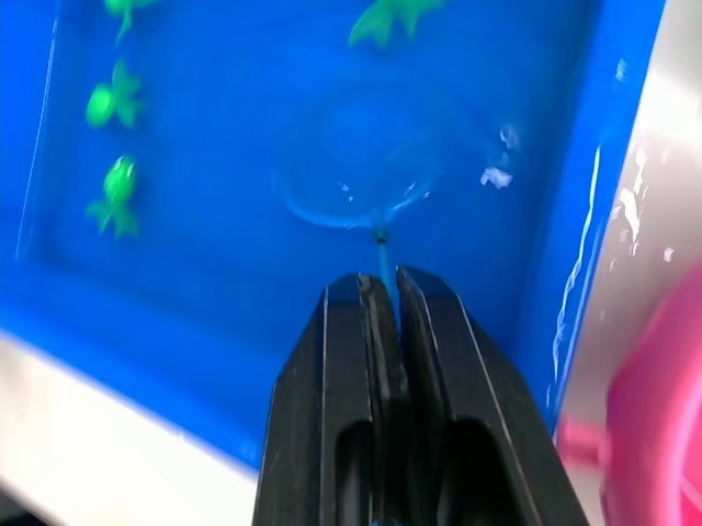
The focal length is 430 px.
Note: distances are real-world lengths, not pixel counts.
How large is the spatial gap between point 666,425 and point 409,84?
12.5 cm

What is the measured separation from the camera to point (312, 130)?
0.17 metres

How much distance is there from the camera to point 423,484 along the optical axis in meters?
0.06

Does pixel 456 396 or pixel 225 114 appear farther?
pixel 225 114

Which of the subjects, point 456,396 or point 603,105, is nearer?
point 456,396

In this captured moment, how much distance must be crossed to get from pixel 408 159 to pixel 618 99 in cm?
7.3

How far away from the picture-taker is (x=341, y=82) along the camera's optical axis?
0.16 m

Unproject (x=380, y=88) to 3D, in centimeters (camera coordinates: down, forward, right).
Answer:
(-6.3, 15.7, 1.1)

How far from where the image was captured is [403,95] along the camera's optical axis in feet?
0.50

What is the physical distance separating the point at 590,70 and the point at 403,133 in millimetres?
68

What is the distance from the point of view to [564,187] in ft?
0.32

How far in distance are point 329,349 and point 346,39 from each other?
138 mm

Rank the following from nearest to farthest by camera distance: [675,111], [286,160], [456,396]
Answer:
[456,396] → [675,111] → [286,160]

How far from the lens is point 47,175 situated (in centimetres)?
23.5

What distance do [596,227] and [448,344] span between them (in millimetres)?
46

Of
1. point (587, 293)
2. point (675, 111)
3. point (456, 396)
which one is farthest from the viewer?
point (675, 111)

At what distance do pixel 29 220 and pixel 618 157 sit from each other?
27.6cm

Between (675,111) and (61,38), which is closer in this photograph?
(675,111)

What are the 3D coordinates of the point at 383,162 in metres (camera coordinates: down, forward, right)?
(-0.035, 0.155, 0.012)

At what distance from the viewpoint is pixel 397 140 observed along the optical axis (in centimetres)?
15.3

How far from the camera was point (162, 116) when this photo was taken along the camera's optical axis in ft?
0.68

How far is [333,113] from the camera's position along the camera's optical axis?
0.16 metres

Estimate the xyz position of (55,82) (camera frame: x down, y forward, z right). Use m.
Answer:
(-0.096, 0.230, -0.160)
